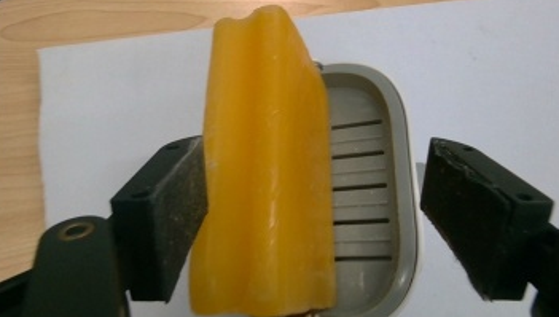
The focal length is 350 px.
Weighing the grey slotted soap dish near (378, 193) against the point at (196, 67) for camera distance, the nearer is the grey slotted soap dish near (378, 193).
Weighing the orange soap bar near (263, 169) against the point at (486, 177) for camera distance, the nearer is the point at (486, 177).
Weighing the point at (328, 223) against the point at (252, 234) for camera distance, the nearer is the point at (252, 234).
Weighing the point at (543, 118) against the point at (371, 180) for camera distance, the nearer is the point at (371, 180).
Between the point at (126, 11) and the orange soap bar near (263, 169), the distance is 8.5 inches.
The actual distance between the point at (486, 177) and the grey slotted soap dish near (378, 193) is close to 3.3 inches.
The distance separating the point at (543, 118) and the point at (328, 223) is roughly 7.8 inches.
